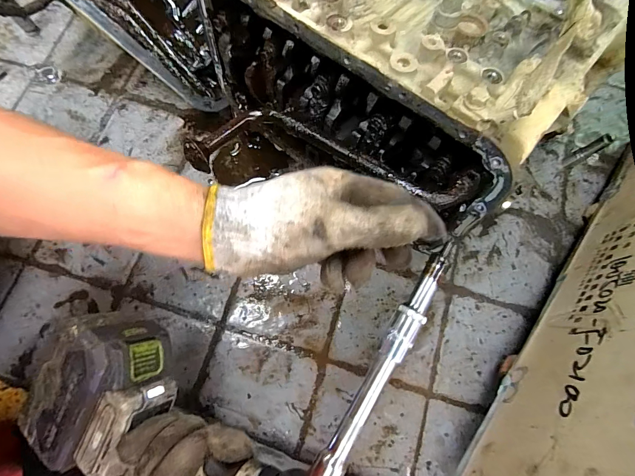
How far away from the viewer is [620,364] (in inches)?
11.61

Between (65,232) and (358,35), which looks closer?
(65,232)

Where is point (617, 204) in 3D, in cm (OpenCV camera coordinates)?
(43.3, -4.9, 49.2)

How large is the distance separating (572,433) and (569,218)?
1.259ft

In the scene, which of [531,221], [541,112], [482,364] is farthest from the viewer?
[531,221]

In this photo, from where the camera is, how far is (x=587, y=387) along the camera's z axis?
30.8cm

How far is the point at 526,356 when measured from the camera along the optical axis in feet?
1.389

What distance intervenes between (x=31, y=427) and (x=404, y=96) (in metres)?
0.424

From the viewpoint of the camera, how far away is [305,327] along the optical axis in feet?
1.628

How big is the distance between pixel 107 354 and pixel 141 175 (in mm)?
153

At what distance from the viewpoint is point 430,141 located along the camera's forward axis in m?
0.336

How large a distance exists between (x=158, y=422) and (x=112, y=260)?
315 mm

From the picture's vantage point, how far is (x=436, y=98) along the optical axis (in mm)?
269

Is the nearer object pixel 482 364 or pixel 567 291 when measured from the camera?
pixel 567 291

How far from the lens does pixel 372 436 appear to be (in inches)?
18.11

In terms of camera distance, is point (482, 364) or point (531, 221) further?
point (531, 221)

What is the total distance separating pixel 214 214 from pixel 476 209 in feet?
0.779

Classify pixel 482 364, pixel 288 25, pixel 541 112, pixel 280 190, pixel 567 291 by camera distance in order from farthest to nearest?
pixel 482 364 > pixel 567 291 > pixel 288 25 > pixel 541 112 > pixel 280 190

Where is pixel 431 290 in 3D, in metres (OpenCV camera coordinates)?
(0.079, 0.036, 0.236)

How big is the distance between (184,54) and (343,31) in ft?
1.350

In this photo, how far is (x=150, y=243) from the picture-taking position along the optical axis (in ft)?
0.793

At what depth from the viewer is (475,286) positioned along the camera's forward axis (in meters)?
0.520

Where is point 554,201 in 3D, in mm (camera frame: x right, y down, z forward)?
(392, -61, 564)
